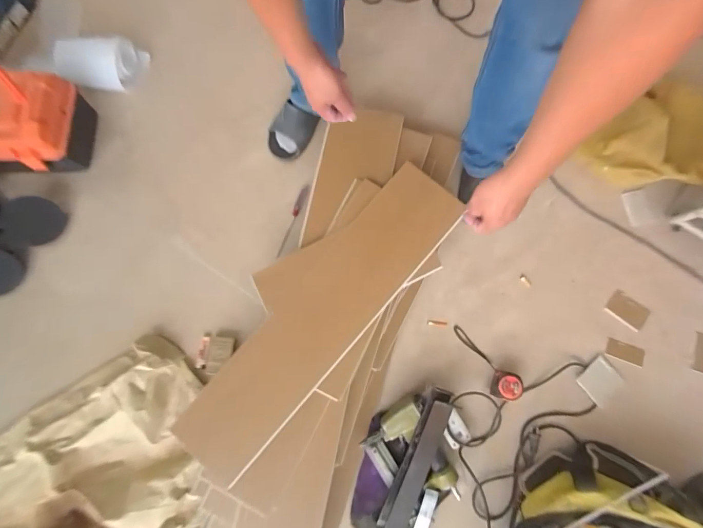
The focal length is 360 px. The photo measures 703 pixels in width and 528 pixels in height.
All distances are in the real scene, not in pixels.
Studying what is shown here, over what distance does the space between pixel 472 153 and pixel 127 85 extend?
0.982 m

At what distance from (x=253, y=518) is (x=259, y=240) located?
0.670 meters

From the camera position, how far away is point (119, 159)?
1.110 meters

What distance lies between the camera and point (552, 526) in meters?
0.714

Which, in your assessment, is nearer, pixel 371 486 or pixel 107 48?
pixel 371 486

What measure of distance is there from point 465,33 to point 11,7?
1.417m

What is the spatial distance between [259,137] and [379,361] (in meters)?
0.792

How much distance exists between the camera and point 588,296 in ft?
3.013

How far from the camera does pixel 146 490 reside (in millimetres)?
783

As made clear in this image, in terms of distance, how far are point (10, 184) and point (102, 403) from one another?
0.640 m

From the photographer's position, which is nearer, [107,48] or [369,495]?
[369,495]

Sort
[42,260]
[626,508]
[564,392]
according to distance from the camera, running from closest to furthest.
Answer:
[626,508]
[564,392]
[42,260]

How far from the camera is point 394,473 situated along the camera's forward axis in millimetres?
804

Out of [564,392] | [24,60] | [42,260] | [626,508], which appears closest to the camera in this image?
[626,508]

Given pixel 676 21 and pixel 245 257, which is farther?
pixel 245 257

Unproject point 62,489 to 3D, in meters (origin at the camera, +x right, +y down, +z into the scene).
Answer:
(-0.647, 0.503, 0.799)

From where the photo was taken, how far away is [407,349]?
2.902ft

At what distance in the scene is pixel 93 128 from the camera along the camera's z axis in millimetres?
1052

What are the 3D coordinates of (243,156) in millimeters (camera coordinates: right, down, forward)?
(-341, -339, 1131)

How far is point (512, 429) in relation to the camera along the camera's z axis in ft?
2.851

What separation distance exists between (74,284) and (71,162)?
13.50 inches

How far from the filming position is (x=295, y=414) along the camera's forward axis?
0.783 m

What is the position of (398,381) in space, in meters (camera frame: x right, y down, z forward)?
(0.115, 0.288, 0.872)
